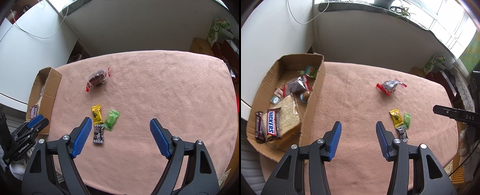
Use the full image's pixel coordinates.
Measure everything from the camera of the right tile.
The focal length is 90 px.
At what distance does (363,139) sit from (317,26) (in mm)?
703

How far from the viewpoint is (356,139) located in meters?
0.188

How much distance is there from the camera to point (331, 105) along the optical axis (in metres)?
0.214

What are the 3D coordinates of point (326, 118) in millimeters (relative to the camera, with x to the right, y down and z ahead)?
(-72, 43, 197)

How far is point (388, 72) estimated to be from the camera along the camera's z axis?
0.304 m

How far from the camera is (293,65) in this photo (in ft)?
0.729

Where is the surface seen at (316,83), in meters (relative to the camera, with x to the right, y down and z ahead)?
(-0.087, -0.035, 0.175)

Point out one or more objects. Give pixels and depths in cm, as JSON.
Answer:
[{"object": "green-lidded cup", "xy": [312, 72], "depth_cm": 22.2}, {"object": "desk", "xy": [354, 96], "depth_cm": 23.6}]

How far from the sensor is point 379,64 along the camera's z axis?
31.50 inches

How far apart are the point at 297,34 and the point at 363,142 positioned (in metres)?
0.532

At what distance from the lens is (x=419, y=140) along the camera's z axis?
20.7 cm

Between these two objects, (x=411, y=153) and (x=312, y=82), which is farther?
(x=312, y=82)

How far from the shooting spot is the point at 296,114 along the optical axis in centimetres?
14.9

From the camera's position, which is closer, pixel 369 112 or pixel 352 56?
pixel 369 112

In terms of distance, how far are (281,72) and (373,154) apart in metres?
0.353

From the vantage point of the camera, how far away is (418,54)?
654 millimetres

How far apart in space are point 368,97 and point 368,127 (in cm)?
7.7

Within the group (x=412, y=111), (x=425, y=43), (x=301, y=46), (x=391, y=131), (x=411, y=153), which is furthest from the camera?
(x=425, y=43)
